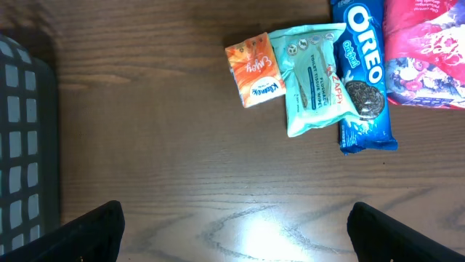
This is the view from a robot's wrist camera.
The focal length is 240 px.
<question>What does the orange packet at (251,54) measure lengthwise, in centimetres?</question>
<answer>7.3 cm.</answer>
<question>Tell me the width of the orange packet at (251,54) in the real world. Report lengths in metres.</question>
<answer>0.050 m.</answer>
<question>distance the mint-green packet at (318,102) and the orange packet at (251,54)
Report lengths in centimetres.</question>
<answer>9.3 cm.</answer>
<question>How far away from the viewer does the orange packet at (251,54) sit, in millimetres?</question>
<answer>271 mm.</answer>
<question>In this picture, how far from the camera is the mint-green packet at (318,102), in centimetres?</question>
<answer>25.8 cm.</answer>
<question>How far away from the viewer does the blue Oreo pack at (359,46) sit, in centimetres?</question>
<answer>25.5 cm.</answer>
